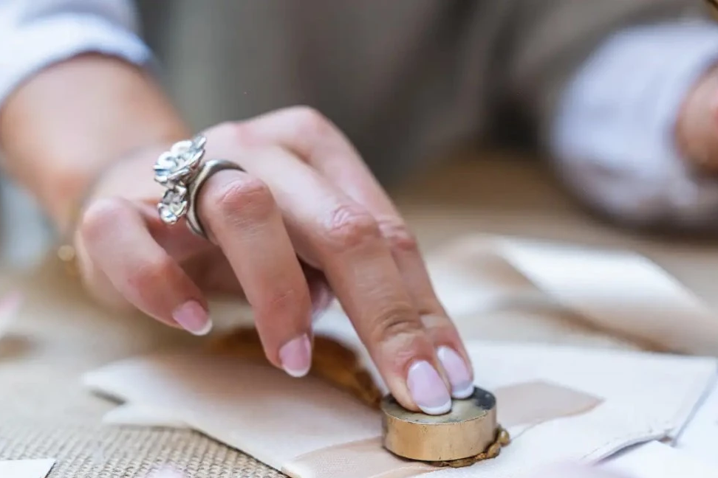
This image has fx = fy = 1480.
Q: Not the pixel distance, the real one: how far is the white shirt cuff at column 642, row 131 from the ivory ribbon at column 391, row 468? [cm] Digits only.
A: 25.0
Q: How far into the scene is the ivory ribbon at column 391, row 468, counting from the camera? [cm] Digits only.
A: 29.3
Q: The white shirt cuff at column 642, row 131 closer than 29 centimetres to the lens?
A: no
